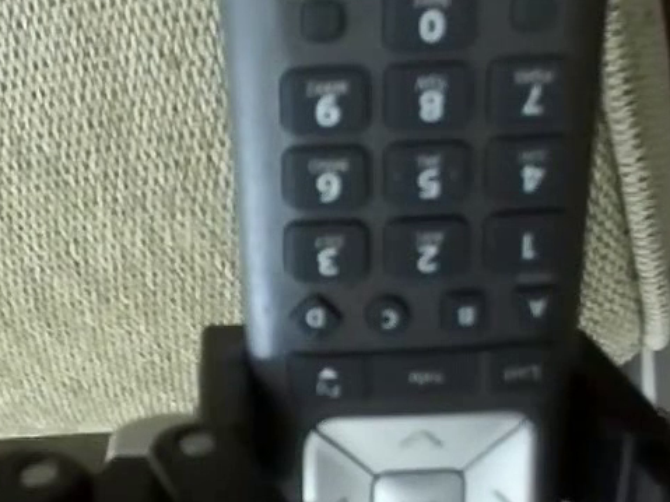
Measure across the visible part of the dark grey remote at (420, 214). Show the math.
Actual size ≈ 4.5 cm
Edges: (240, 224), (585, 206)
Size in pixels = √((585 - 240)² + (224 - 206)²) = 345 px
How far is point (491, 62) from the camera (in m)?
0.125
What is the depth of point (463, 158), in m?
0.129
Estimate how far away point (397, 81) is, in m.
0.126
